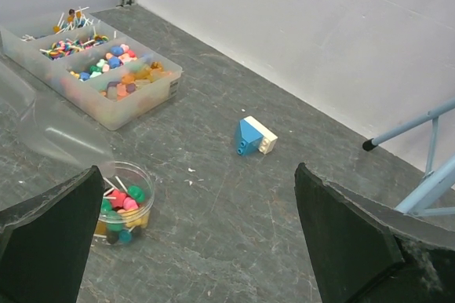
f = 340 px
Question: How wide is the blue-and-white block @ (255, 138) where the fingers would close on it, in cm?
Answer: 6.4 centimetres

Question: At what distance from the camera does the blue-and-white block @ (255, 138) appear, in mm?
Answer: 547 millimetres

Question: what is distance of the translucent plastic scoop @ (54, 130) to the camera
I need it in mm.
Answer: 325 millimetres

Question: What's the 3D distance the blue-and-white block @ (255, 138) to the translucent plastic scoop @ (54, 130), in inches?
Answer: 12.5 inches

